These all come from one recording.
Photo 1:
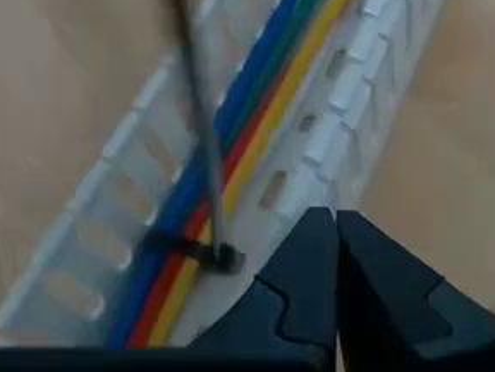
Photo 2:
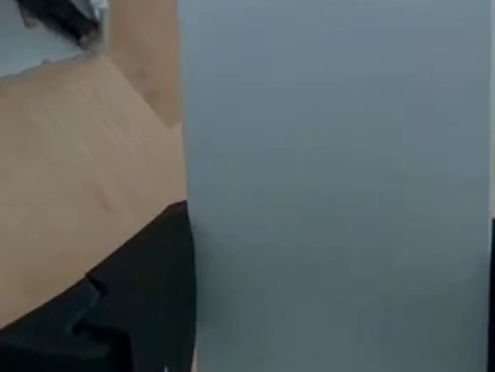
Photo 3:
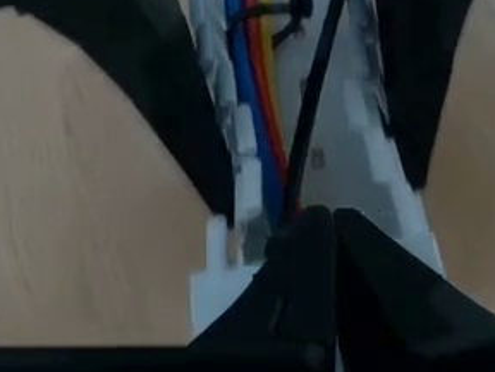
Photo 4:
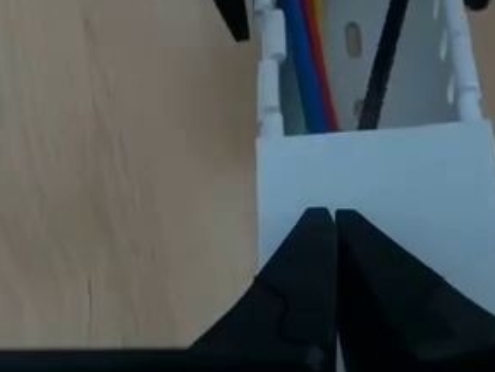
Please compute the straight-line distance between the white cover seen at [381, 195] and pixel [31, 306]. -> about 12.0 cm
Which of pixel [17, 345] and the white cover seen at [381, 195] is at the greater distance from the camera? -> pixel [17, 345]
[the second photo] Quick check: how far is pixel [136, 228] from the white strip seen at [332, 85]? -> about 16.9 cm
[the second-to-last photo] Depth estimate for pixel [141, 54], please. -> about 11.8 cm
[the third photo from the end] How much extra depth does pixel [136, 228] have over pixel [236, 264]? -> about 14.7 cm
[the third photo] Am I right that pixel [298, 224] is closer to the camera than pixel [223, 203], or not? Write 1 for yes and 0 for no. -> 1
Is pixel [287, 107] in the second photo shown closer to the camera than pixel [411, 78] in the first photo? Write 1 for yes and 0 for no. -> 1
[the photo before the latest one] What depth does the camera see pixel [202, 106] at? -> about 12.8 cm
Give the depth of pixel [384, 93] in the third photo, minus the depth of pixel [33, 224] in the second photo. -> -9.8 cm
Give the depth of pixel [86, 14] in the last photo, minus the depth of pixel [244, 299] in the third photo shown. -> 13.7 cm
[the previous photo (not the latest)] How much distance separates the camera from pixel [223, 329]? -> about 6.4 cm
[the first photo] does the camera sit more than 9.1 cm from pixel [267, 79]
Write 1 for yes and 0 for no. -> 1
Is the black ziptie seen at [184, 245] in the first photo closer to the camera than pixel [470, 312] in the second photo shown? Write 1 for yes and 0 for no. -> 0
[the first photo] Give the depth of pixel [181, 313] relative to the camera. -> about 16.7 cm
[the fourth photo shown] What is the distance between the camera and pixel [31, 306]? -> about 18.1 cm
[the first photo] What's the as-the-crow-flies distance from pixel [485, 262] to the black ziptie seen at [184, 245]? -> about 8.6 cm
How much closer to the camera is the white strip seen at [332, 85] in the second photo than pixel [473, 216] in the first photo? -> 7.5 cm
